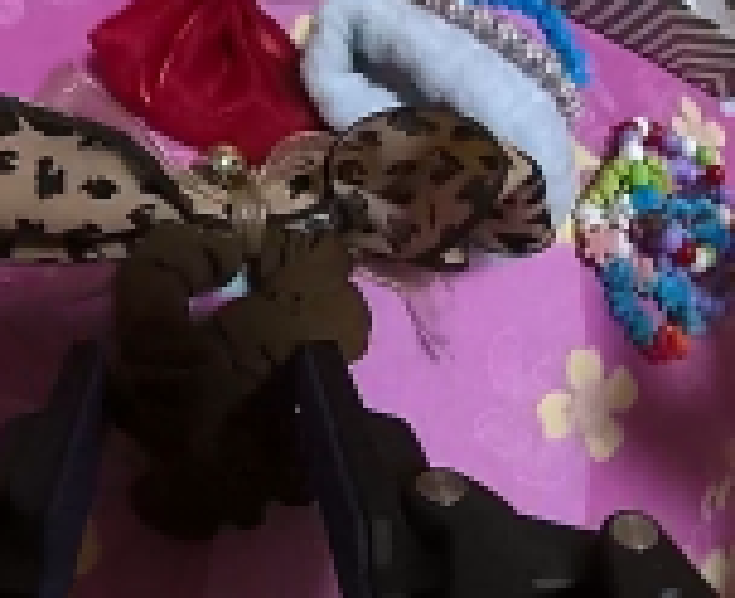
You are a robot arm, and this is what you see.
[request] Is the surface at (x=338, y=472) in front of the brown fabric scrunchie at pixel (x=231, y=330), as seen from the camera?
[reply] yes
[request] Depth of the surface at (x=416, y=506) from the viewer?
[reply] 8 centimetres
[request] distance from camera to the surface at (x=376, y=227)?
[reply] 14 centimetres
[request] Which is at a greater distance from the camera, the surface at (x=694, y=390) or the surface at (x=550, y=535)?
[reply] the surface at (x=694, y=390)
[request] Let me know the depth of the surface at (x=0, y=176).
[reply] 10 centimetres
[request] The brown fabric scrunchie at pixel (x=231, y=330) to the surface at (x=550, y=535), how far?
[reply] 7 centimetres
